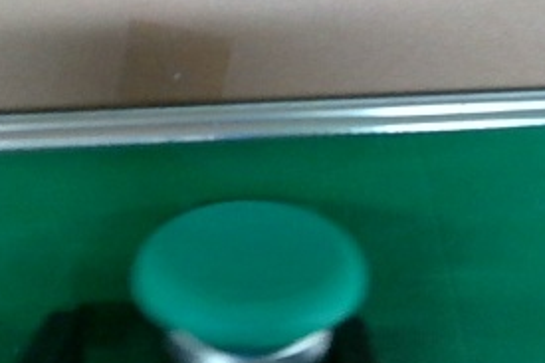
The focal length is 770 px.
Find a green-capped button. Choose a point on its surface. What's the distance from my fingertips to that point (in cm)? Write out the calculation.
Where the fingertips would meet: at (208, 358), depth ≈ 16.4 cm
Green-capped button: at (242, 274), depth ≈ 13.2 cm
Forward = object depth - fingertip depth = 13.2 - 16.4 = -3.2 cm
Right of the fingertips ≈ 0.8 cm
Down from the fingertips ≈ -2.6 cm
Straight-line distance = √(forward² + right² + down²) = √((-3.2)² + 0.8² + (-2.6)²) = 4.2 cm
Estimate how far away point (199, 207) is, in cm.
15.2
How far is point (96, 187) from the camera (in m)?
0.151
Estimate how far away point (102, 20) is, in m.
0.213
